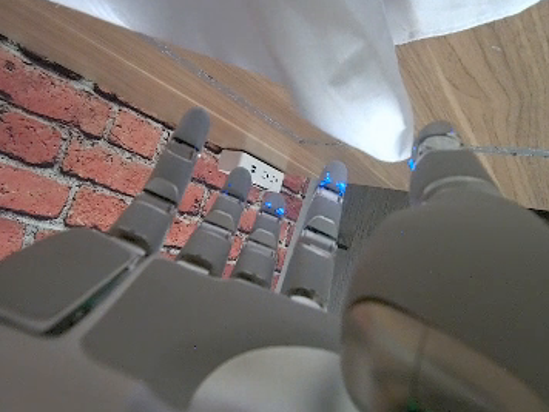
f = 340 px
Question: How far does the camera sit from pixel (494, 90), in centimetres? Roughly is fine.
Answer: 25

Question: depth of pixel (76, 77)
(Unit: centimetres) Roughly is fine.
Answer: 53

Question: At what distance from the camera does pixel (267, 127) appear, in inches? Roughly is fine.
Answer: 19

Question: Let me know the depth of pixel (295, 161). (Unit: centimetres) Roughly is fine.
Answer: 65

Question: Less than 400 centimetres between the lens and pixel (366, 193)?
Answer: Yes.

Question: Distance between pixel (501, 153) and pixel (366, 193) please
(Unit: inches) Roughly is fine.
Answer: 64

